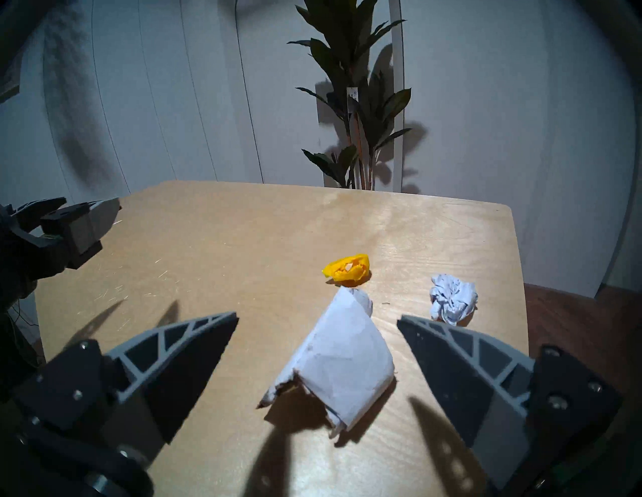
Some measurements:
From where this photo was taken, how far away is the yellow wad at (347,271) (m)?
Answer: About 0.255 m.
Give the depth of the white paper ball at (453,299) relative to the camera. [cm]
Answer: About 19.8 cm.
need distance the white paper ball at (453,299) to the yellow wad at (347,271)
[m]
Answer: About 0.102 m.
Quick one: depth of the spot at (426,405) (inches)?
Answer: About 5.8 in.
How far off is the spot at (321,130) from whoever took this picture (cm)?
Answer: About 154.0 cm.
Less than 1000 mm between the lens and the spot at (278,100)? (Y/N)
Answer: N.
